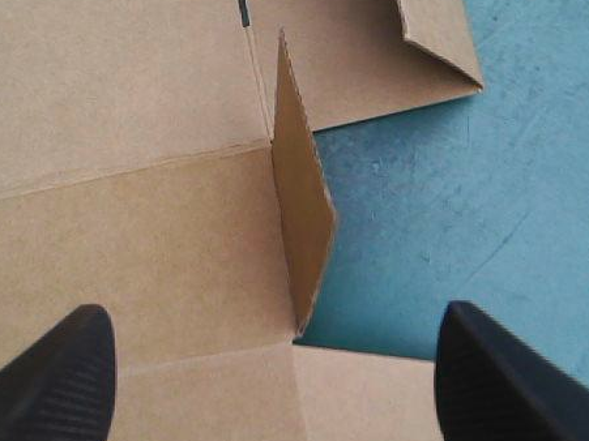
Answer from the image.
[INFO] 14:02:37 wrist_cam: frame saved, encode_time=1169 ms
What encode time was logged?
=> 1169 ms
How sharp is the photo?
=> It is a little soft, and the dark shapes at the bottom corners are blurry.
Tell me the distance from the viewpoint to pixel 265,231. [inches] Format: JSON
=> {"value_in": 12.4}
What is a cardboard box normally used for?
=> Packing, storing or shipping things
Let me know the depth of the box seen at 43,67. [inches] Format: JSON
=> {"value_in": 13.2}
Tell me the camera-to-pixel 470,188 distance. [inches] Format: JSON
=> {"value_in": 12.3}
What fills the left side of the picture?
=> It is a sheet of creased brown cardboard that looks like an unfolded box.
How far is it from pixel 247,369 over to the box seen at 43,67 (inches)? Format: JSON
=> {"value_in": 7.5}
